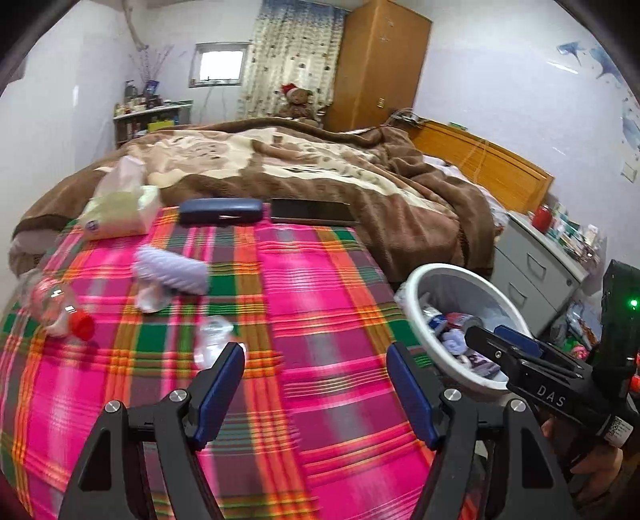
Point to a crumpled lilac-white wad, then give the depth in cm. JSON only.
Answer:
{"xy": [172, 272], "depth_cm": 23.6}

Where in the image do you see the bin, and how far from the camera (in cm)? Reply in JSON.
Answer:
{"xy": [414, 308], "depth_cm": 28.6}

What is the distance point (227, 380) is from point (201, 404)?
0.022 metres

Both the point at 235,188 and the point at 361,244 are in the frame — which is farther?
the point at 235,188

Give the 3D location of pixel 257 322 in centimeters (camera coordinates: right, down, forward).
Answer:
(-6.1, 4.1, 24.1)

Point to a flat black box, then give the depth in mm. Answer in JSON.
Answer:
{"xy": [312, 211], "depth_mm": 427}

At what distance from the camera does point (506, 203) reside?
958 mm

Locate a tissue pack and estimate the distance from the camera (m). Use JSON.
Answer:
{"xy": [120, 208], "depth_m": 0.279}

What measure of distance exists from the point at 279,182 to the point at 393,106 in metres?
1.773

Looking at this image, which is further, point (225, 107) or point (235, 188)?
point (225, 107)

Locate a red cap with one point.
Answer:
(82, 326)

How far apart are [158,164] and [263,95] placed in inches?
74.14

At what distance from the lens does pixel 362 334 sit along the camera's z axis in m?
0.254

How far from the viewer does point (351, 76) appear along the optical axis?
62.23 inches

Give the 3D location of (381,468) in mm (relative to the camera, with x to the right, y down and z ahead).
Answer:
(50, 147, 148)

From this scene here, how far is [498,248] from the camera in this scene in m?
0.768

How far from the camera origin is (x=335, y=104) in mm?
1949

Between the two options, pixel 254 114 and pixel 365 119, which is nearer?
pixel 365 119

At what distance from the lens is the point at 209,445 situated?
0.142 metres

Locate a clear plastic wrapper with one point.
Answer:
(213,336)

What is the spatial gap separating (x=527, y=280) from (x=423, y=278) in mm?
670

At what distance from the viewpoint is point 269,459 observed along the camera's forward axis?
0.474ft

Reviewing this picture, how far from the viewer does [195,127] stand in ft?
4.101
